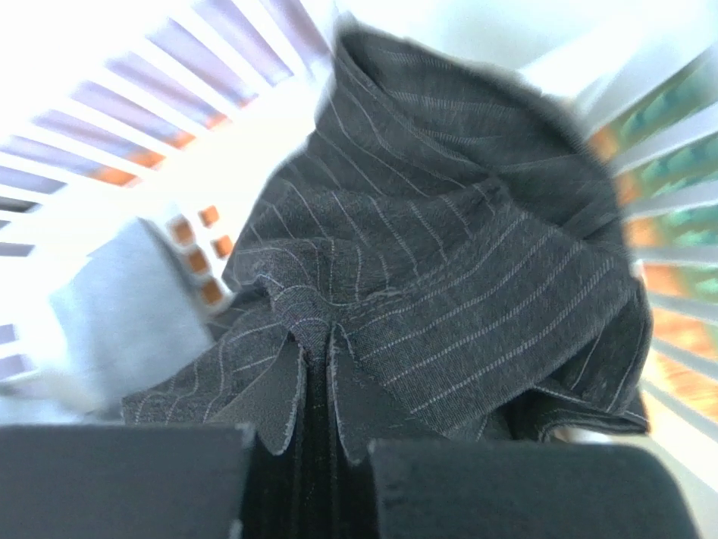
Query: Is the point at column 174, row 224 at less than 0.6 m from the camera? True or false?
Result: true
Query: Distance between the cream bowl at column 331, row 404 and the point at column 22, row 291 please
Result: no cream bowl in this image
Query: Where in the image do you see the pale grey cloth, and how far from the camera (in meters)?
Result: column 114, row 327, 0.278 m
